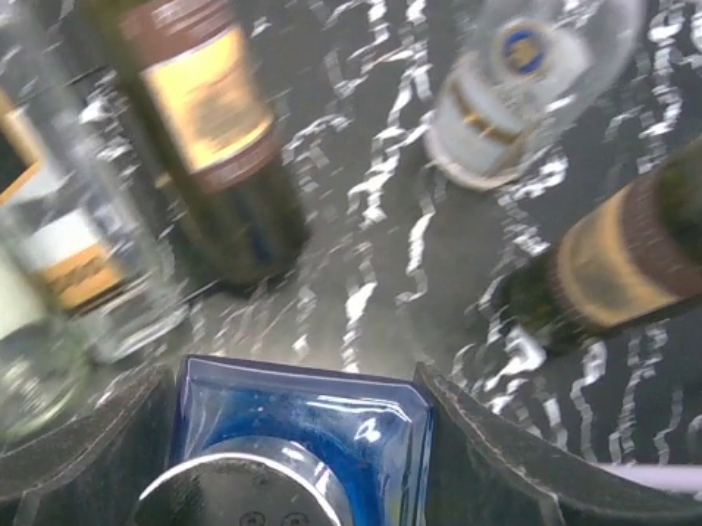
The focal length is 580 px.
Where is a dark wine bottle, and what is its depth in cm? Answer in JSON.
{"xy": [679, 240], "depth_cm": 25.5}
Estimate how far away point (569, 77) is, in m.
0.323
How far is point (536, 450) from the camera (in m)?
0.090
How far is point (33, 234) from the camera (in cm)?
30.1
